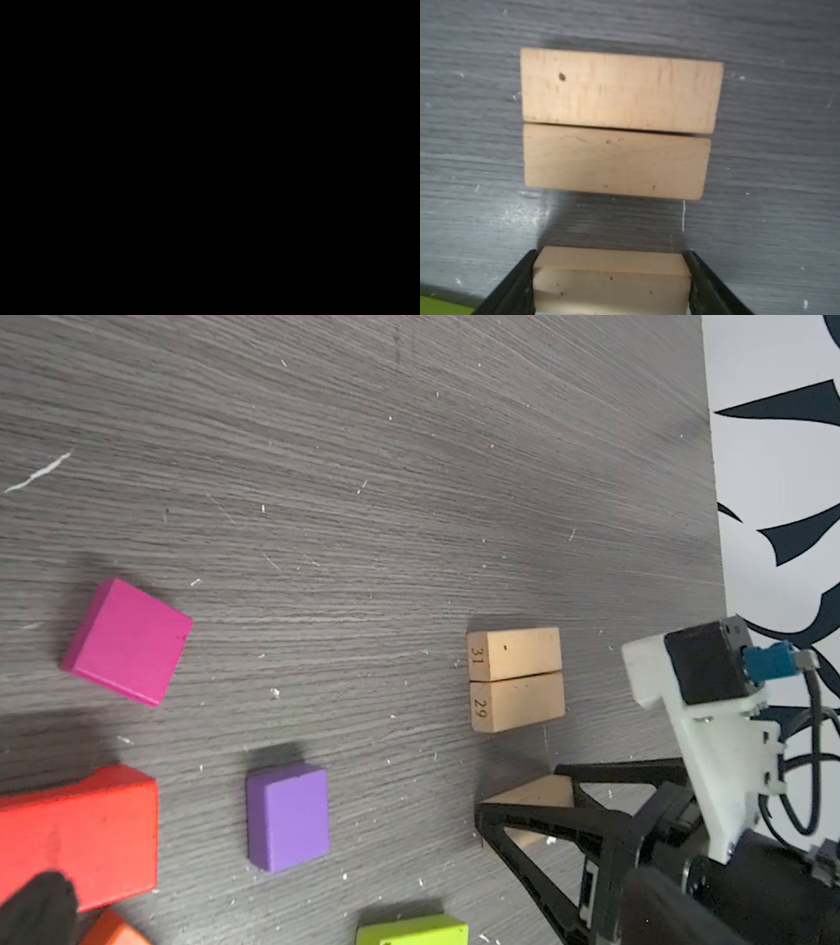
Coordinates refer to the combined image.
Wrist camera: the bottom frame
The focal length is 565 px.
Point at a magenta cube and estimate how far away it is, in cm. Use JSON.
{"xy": [129, 642], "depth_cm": 17.9}
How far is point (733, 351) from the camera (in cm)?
68.0
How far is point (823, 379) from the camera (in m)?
0.62
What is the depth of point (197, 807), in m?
0.20
